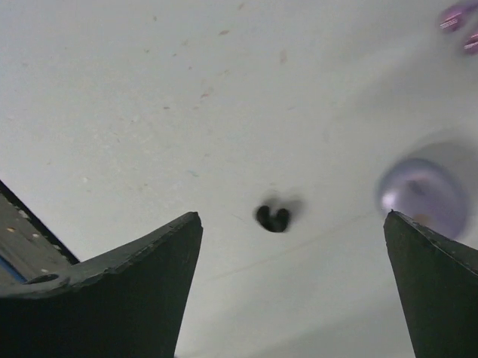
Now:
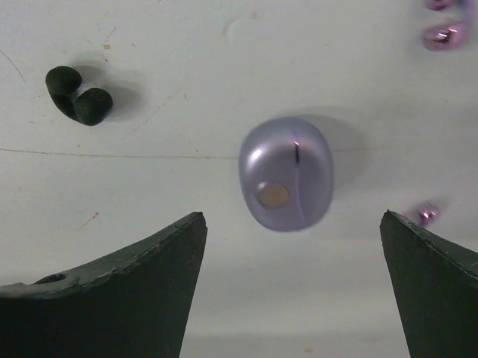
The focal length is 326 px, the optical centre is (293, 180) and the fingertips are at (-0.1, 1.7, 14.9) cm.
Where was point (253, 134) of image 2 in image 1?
[378, 189]
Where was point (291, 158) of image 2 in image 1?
[411, 193]
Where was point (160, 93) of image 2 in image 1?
[311, 193]
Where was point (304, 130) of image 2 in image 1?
[410, 166]
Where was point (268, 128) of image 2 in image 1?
[386, 180]
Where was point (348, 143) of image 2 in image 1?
[455, 155]
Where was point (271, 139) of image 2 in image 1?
[390, 186]
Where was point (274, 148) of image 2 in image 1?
[396, 191]
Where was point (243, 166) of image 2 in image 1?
[382, 213]
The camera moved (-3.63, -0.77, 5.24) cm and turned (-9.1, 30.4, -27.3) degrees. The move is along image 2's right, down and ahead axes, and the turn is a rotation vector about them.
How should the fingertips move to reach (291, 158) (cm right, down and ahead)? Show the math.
Same point in image 1: (411, 193)
Lens distortion: small
Without the rotation = (411, 193) rotated by (9.1, -30.4, 27.3) degrees = (233, 153)
Disparity in x = 233 - 291 = -58 px
Pixels from centre = 233 - 293 = -60 px
Depth = (focal length * move right - pixels from centre * move ahead) / disparity = (326 * (-3.63) - (-60) * 5.24) / (-58) = (-1183.38 - (-314.4)) / (-58) = -868.98 / (-58) = 15.0 cm
Right of the camera = (x - centre x) * depth / focal length = (291 - 293) * 15.0 / 326 = -0.1 cm
Down from the camera = (y - centre y) * depth / focal length = (158 - 180) * 15.0 / 326 = -1.0 cm
Offset = (right, down, depth) - fingertips = (-0.1, -1.0, 15.0) - (-0.1, 1.7, 14.9) = (0.0, -2.7, 0.1) cm
Is that point where the fingertips would close? no
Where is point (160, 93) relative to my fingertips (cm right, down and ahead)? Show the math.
Same point in image 1: (311, 193)
Lens distortion: small
Without the rotation = (311, 193) rotated by (9.1, -30.4, 27.3) degrees = (136, 103)
Disparity in x = 136 - 160 = -24 px
Pixels from centre = 136 - 293 = -157 px
Depth = (focal length * move right - pixels from centre * move ahead) / disparity = (326 * (-3.63) - (-157) * 5.24) / (-24) = (-1183.38 - (-822.68)) / (-24) = -360.7 / (-24) = 15.0 cm
Right of the camera = (x - centre x) * depth / focal length = (160 - 293) * 15.0 / 326 = -6.1 cm
Down from the camera = (y - centre y) * depth / focal length = (93 - 180) * 15.0 / 326 = -4.0 cm
Offset = (right, down, depth) - fingertips = (-6.1, -4.0, 15.0) - (-0.1, 1.7, 14.9) = (-6.0, -5.7, 0.1) cm
Is that point where the fingertips would close? no
